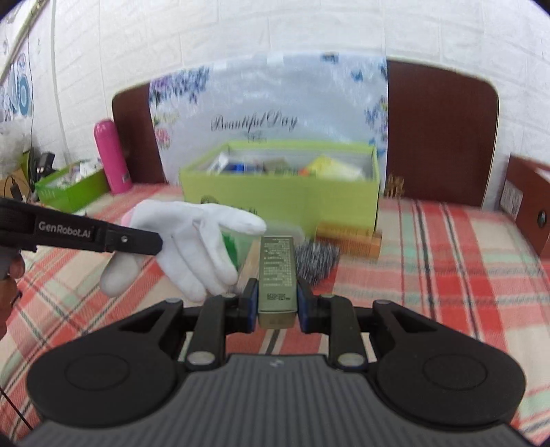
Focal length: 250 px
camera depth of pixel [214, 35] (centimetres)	39
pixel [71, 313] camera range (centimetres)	24
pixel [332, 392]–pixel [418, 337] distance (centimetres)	3
